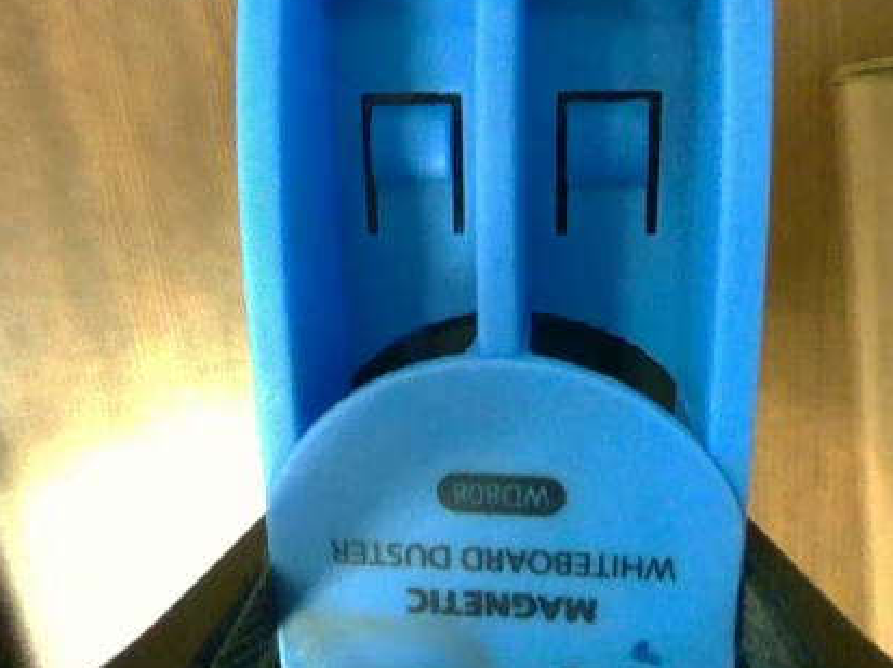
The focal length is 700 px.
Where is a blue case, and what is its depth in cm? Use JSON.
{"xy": [507, 81], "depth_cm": 6.6}
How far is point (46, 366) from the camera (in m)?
0.201
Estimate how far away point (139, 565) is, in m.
0.214
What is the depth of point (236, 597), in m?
0.067
